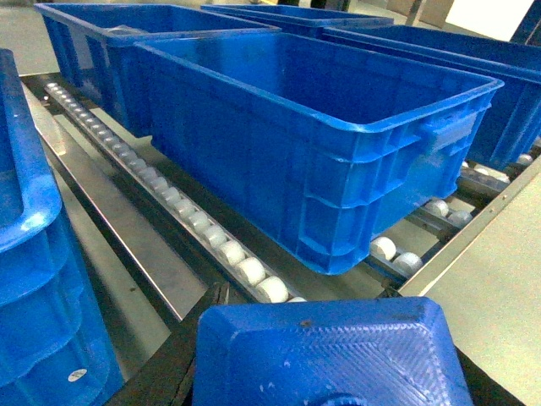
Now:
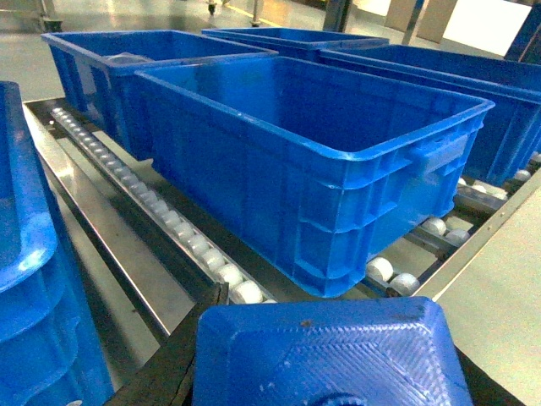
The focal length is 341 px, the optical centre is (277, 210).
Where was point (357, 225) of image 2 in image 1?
[363, 201]
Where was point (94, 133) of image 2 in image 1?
[91, 109]
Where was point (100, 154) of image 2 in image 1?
[97, 130]
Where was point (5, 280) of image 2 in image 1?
[6, 240]
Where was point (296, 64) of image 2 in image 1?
[299, 41]
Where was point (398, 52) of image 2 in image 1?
[404, 32]
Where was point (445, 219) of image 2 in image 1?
[448, 201]
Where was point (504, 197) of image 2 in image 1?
[506, 180]
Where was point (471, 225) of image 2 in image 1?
[473, 207]
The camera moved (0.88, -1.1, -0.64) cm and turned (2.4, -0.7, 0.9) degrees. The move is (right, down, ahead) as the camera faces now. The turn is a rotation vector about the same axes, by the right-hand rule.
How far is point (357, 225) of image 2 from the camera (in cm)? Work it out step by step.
Same point in image 1: (363, 201)
Lens distortion: small
With the camera's turn undone = (363, 201) rotated by (-2.4, 0.7, -0.9) degrees = (367, 214)
Parallax in y = 214 − 225 = -11 px
Pixels from centre = 214 − 210 = 4 px
Depth = (focal length × move down − pixels from centre × move ahead) / parallax = (341 × (-1.1) − 4 × (-0.64)) / (-11) = (-375.1 − (-2.56)) / (-11) = -372.54 / (-11) = 33.9 cm
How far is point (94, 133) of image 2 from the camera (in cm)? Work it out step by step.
Same point in image 1: (91, 109)
Lens distortion: small
With the camera's turn undone = (91, 109) rotated by (-2.4, 0.7, -0.9) degrees = (97, 128)
Parallax in y = 128 − 133 = -5 px, too small to triangulate
Estimated depth ≈ 81.7 cm
